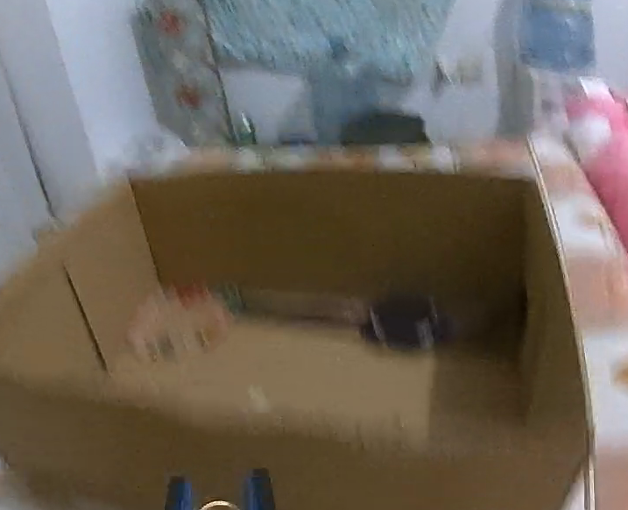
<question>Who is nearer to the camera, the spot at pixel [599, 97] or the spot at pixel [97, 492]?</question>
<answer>the spot at pixel [97, 492]</answer>
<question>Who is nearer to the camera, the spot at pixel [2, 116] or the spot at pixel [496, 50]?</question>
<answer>the spot at pixel [2, 116]</answer>
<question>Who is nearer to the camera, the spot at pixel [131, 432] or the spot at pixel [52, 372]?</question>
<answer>the spot at pixel [131, 432]</answer>
